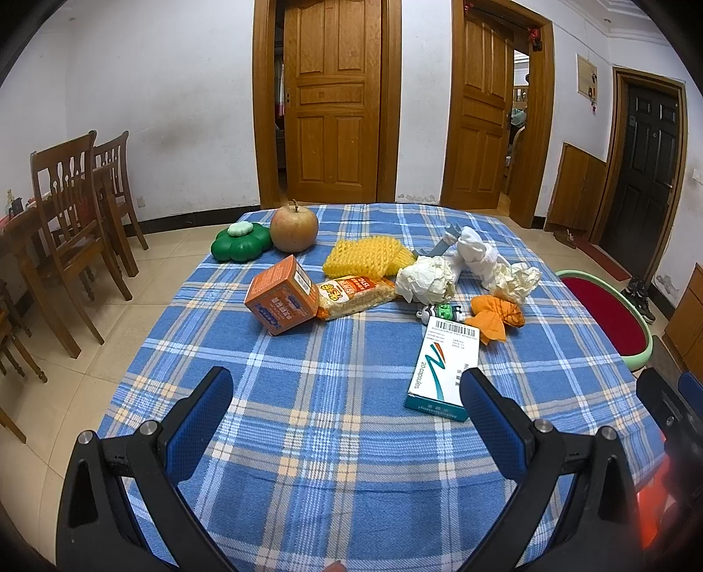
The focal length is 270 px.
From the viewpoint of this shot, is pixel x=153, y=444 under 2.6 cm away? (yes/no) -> no
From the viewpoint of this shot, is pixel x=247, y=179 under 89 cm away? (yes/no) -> no
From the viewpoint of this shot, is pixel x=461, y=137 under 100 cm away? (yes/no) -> no
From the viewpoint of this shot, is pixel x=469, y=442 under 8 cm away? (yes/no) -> no
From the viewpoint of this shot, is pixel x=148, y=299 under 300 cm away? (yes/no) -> yes
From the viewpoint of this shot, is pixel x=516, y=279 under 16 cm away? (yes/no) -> no
